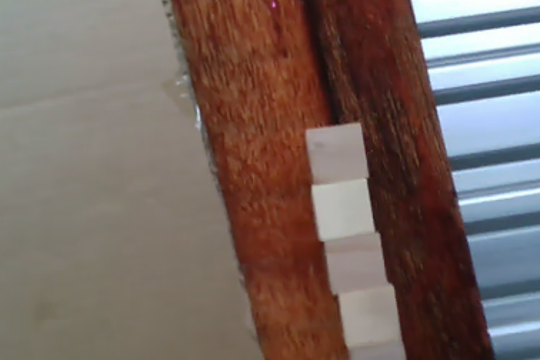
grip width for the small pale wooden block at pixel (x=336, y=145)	3.0 centimetres
